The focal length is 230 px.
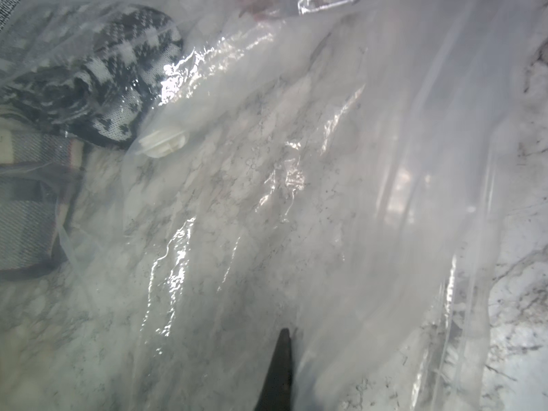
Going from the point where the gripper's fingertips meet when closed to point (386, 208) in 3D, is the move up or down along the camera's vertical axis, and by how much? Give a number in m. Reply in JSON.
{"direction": "up", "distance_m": 0.050}

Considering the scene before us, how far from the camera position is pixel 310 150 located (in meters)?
0.195

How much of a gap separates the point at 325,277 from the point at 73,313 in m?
0.267

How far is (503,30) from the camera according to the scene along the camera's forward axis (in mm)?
162

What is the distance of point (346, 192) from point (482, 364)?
0.125 m

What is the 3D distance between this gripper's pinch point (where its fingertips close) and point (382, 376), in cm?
9.4

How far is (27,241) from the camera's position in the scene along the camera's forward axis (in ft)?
0.878

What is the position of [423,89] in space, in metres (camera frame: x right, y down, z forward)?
(0.116, -0.084, 0.172)

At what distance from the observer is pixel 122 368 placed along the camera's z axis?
0.694ft

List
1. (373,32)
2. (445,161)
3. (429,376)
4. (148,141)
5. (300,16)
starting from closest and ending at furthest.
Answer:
1. (429,376)
2. (445,161)
3. (373,32)
4. (300,16)
5. (148,141)

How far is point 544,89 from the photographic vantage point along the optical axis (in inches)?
5.71

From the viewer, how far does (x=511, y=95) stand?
15.1 centimetres

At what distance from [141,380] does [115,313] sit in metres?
0.065

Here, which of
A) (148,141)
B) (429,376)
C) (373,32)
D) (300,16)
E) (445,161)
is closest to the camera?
(429,376)

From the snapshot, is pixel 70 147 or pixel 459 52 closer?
pixel 459 52

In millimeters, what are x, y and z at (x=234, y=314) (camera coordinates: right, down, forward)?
(-32, 83, 187)

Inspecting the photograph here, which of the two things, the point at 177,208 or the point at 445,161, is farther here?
the point at 177,208

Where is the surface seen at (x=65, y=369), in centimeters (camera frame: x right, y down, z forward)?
(-20.5, 15.1, 23.5)

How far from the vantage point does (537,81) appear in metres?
0.147

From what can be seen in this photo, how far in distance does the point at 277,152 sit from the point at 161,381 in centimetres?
20.8

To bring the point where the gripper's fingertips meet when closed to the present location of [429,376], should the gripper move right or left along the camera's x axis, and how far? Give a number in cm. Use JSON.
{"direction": "right", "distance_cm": 8.9}

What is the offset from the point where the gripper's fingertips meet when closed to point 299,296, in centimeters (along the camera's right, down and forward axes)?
(1.5, 1.3, 7.7)

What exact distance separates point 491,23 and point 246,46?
21.1cm

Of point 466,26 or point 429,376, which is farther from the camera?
point 466,26

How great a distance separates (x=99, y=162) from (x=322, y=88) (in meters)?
0.275

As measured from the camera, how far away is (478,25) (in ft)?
0.554

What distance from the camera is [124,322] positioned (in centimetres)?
22.3
